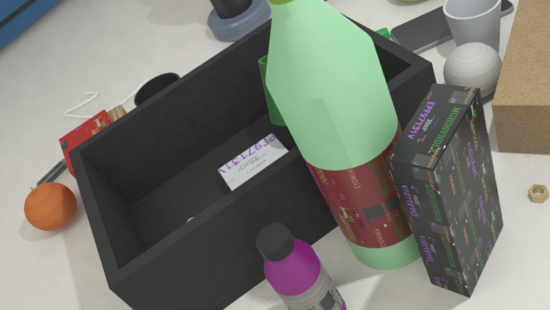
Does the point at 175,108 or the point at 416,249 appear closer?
the point at 416,249

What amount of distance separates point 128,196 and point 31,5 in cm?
92.5

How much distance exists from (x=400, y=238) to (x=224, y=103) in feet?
1.120

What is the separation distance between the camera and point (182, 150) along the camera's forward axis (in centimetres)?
75.1

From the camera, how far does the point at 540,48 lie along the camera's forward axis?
1.833 ft

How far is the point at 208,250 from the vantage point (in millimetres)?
527

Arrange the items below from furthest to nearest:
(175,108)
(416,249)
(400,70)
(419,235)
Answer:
(175,108) → (400,70) → (416,249) → (419,235)

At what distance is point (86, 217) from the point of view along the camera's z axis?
2.578ft

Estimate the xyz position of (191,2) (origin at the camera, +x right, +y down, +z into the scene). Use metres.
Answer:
(-0.180, -0.331, 1.165)

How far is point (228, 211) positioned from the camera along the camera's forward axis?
513 millimetres

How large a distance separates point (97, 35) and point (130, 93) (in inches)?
13.11

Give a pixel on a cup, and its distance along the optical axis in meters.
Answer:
(477, 25), 0.635 meters

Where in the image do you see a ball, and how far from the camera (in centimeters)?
(473, 67), 60.1 centimeters

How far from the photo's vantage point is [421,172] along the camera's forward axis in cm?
37.6

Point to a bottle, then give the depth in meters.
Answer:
(339, 121), 0.397 meters

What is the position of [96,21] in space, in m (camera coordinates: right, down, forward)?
(-0.433, -0.325, 1.306)

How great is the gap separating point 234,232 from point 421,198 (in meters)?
0.202

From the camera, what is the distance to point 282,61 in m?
0.385

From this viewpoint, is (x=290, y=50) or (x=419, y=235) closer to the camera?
(x=290, y=50)

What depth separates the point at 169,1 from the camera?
3.992ft

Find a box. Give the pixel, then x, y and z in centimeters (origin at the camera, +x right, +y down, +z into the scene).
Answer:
(449,186), at (12.8, 2.3, 39.4)
